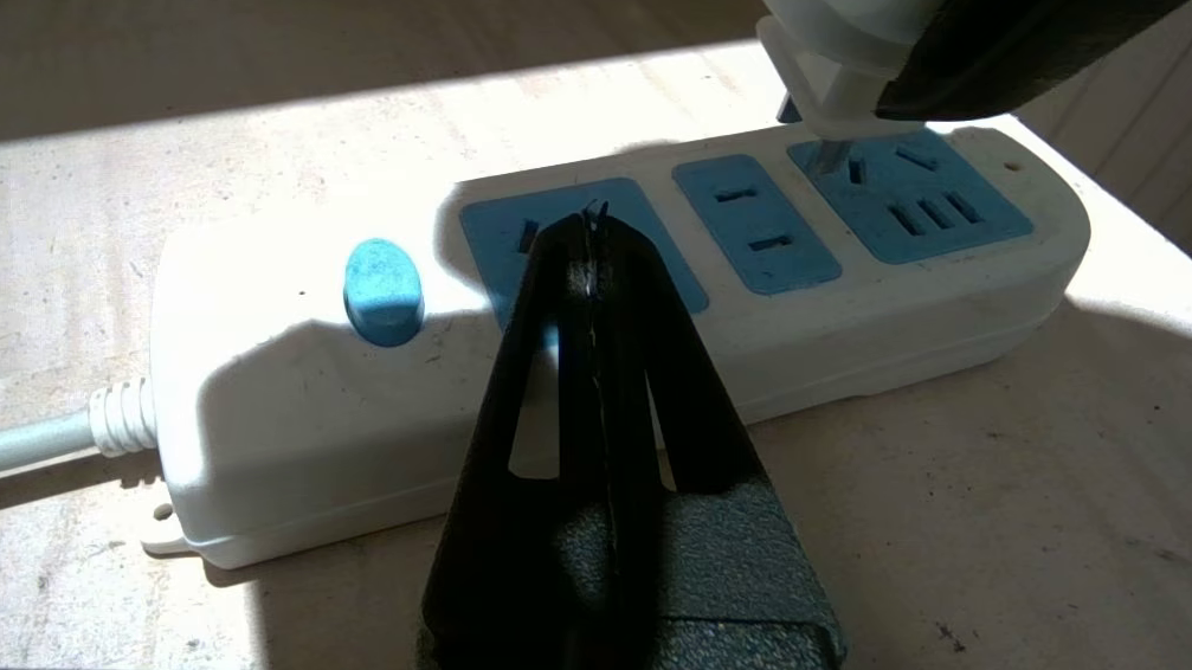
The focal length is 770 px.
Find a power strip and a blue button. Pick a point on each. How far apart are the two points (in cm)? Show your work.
Power strip: pixel (442, 384), depth: about 10.6 cm
Blue button: pixel (380, 272), depth: about 11.2 cm
Offset across the image: about 1.8 cm
Depth offset = 11.2 - 10.6 = 0.6 cm
Distance = sqrt(offset across the image^2 + depth offset^2) = sqrt(1.8^2 + 0.6^2) = 1.9 cm
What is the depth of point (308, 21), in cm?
21.2
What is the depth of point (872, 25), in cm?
7.8
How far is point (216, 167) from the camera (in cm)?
17.3
